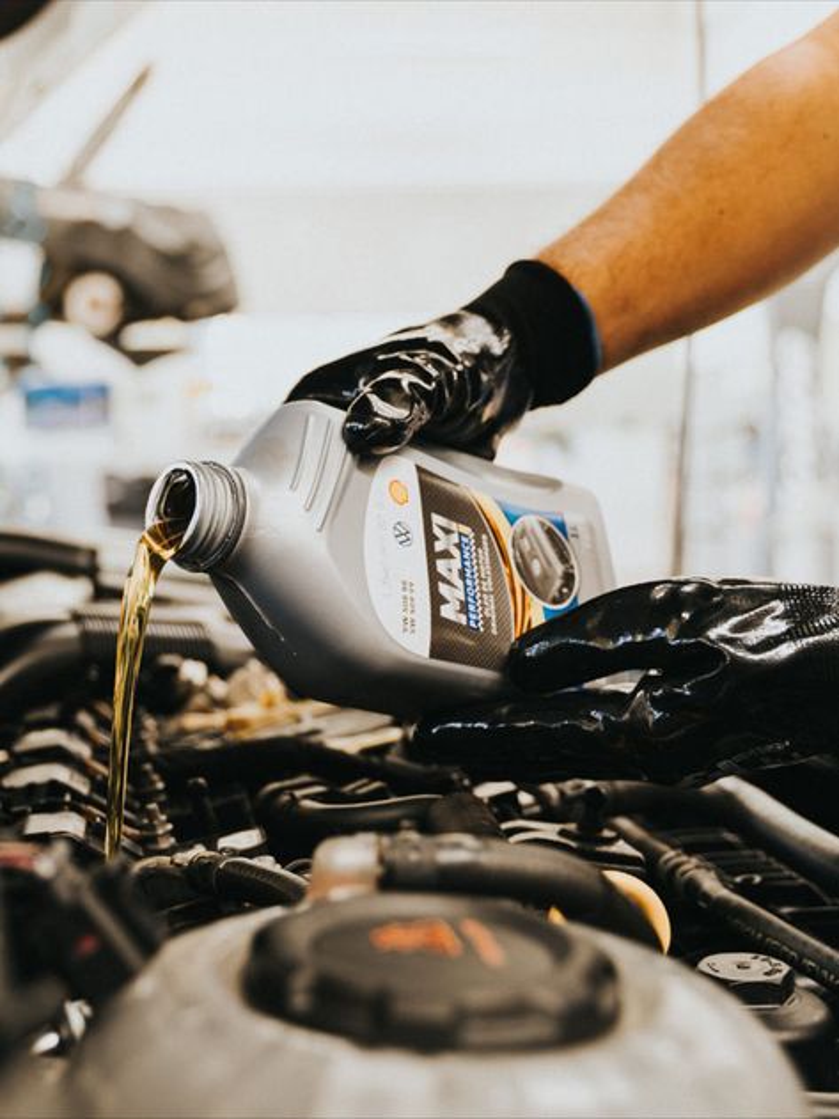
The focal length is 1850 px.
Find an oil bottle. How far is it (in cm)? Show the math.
Pixel: (382, 561)
Edge pixels: (148, 518), (605, 589)
Apparent span = sqrt((605 - 148)^2 + (589 - 518)^2) = 462 px
Actual span ≈ 21.1 cm
Depth = focal length * actual span / apparent span = 1850 * 21.1 / 462 = 84.5 cm
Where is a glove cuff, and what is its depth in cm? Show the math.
Pixel: (545, 328)
Edge pixels: (509, 266), (580, 391)
Apparent span = sqrt((580 - 509)^2 + (391 - 266)^2) = 144 px
Actual span ≈ 7.5 cm
Depth = focal length * actual span / apparent span = 1850 * 7.5 / 144 = 96.4 cm
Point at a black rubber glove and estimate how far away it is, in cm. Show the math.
Pixel: (467, 367)
Edge pixels: (290, 399), (591, 321)
Apparent span = sqrt((591 - 290)^2 + (399 - 321)^2) = 311 px
Actual span ≈ 15.8 cm
Depth = focal length * actual span / apparent span = 1850 * 15.8 / 311 = 94.0 cm
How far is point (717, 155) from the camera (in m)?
0.991
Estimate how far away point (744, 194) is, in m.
0.988
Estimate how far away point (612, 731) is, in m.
0.816
